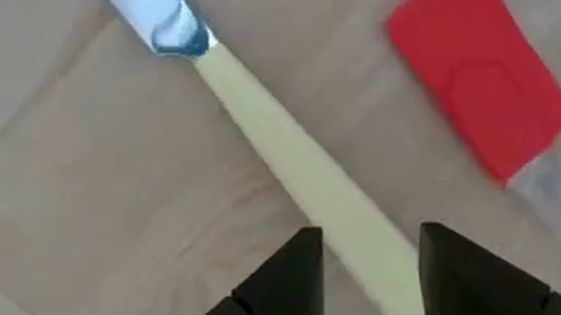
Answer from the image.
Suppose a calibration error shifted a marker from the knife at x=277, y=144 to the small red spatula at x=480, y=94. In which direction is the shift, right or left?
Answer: right
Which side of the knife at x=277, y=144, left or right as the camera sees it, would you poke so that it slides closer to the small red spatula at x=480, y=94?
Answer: left
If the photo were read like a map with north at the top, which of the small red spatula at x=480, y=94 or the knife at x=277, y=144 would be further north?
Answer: the small red spatula
